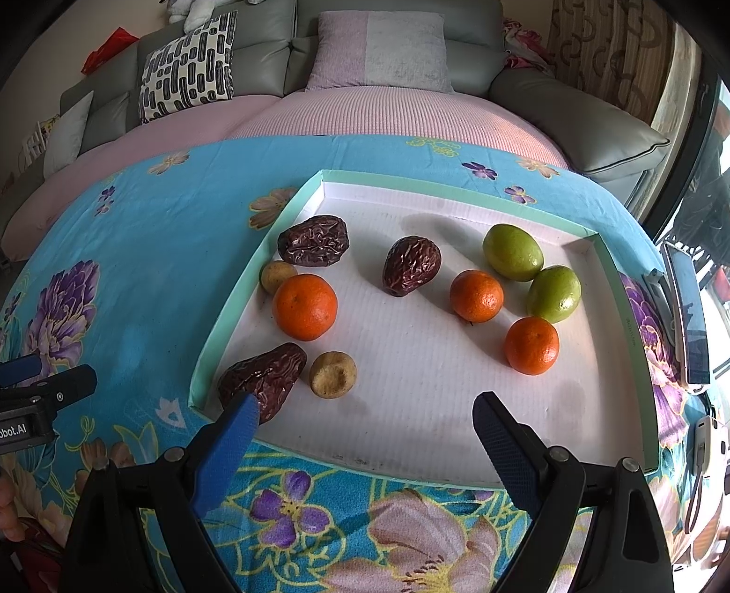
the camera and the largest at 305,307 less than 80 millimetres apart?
No
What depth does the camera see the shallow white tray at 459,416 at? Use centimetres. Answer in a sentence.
Measured from the camera, the shallow white tray at 459,416 is 14.7 centimetres away.
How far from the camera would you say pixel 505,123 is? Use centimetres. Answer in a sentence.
From where the picture was taken, pixel 505,123 is about 47.8 centimetres away.
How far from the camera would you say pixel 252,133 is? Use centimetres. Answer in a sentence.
The camera sees pixel 252,133 at a depth of 45.8 centimetres.
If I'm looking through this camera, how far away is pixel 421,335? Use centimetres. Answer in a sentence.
Pixel 421,335 is at a depth of 17.9 centimetres.
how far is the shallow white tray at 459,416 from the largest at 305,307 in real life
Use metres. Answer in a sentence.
A straight line from the largest at 305,307 to the shallow white tray at 459,416 would be 0.107 metres long.
